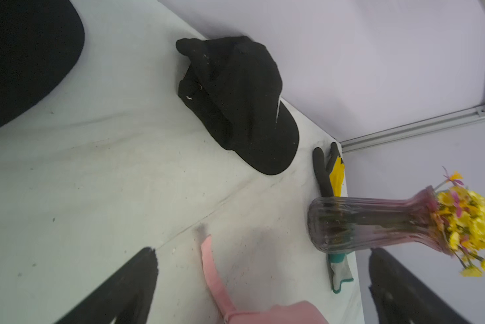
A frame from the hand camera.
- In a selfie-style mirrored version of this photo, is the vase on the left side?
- Yes
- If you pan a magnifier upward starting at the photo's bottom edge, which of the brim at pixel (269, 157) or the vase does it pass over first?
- The vase
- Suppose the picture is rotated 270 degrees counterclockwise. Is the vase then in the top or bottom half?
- Bottom
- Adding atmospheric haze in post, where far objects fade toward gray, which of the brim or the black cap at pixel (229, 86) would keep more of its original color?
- The black cap
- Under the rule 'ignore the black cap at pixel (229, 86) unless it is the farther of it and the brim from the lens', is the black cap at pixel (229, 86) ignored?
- Yes
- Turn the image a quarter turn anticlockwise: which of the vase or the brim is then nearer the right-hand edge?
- The vase
